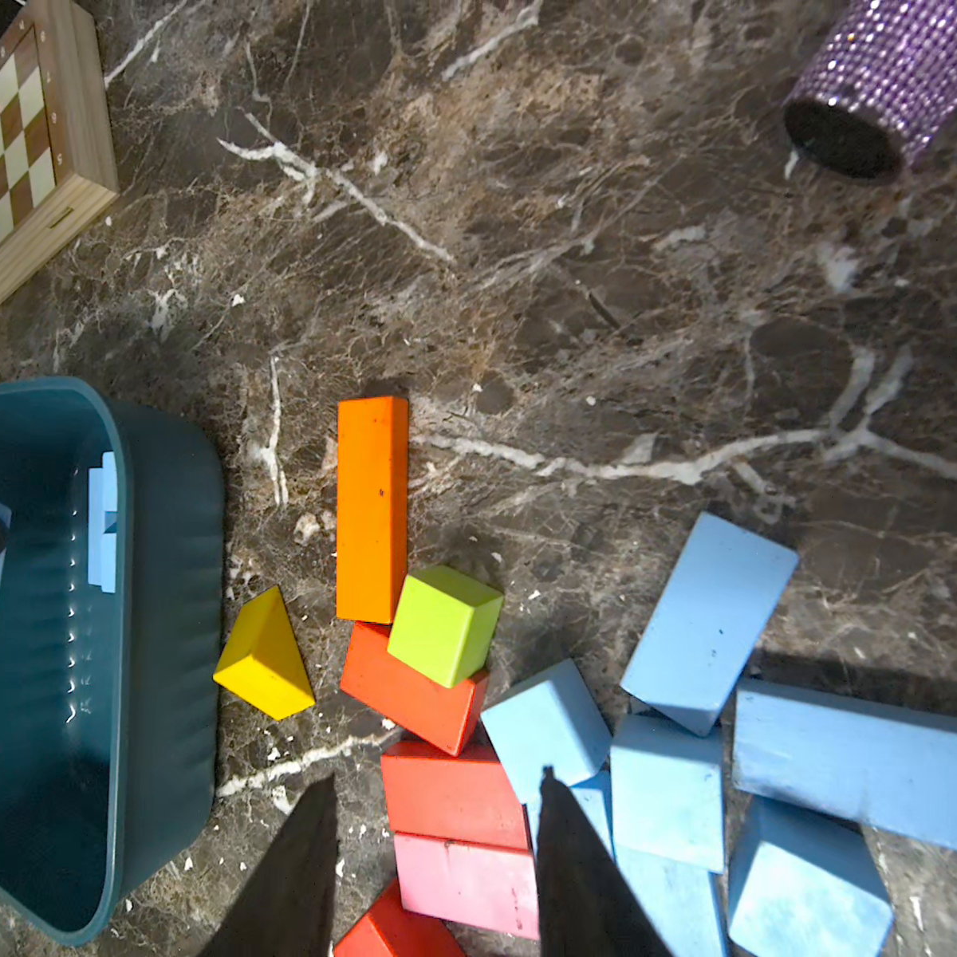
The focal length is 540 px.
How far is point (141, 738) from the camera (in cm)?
23.6
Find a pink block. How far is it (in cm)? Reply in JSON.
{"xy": [462, 882], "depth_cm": 20.5}
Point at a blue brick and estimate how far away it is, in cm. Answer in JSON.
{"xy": [670, 802], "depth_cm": 15.8}
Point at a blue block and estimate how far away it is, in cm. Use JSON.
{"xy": [734, 569], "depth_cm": 16.3}
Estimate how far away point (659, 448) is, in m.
0.187
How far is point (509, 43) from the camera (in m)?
0.214
